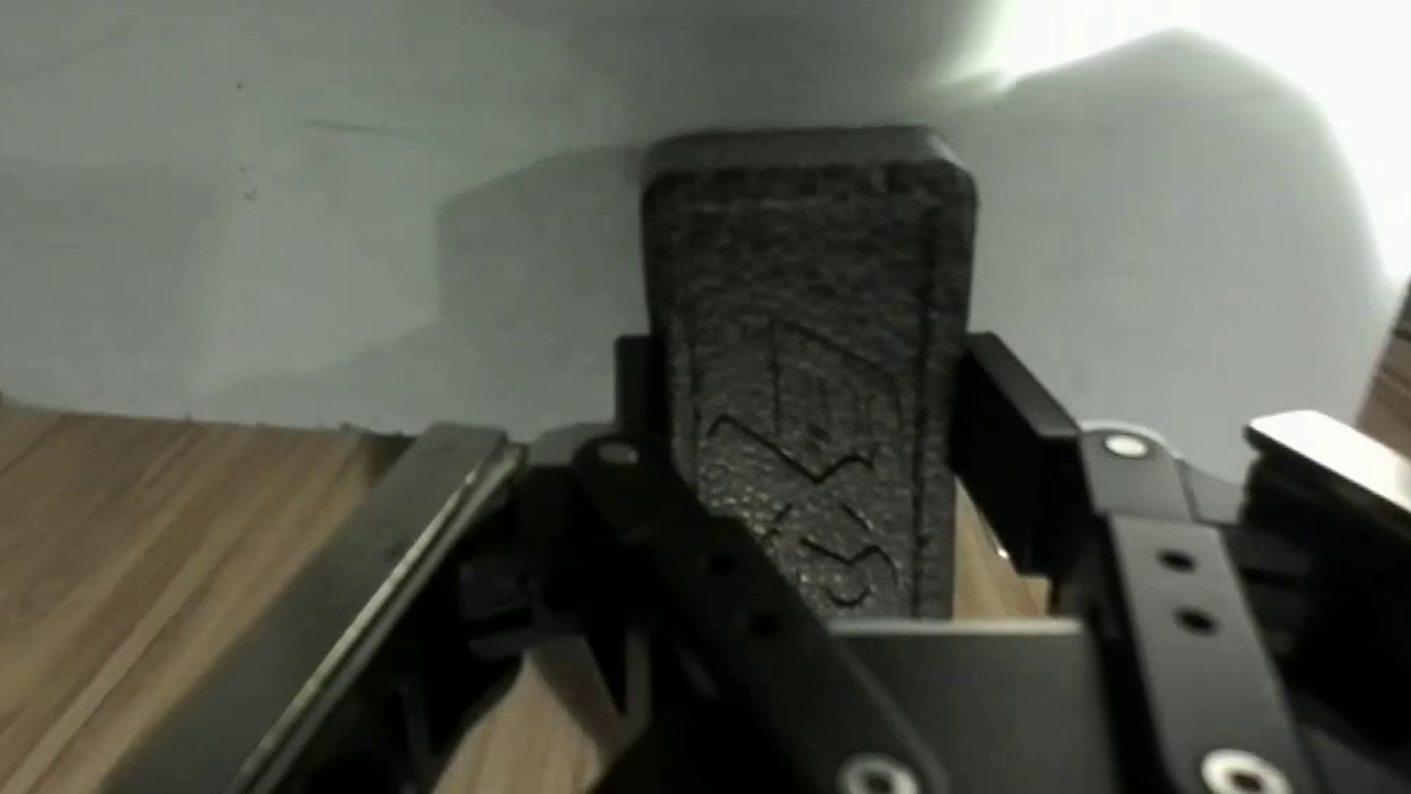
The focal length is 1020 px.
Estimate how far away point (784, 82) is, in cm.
18.8
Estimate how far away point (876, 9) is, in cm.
18.2
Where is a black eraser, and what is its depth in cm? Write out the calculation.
Pixel: (811, 239)
Endpoints: (655, 377), (954, 372)
Apparent size = √((954 − 655)² + (377 − 372)²) = 299 px
Physical size ≈ 4.6 cm
Depth = focal length × physical size ÷ apparent size = 1020 × 4.6 ÷ 299 = 15.7 cm
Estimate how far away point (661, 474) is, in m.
0.12
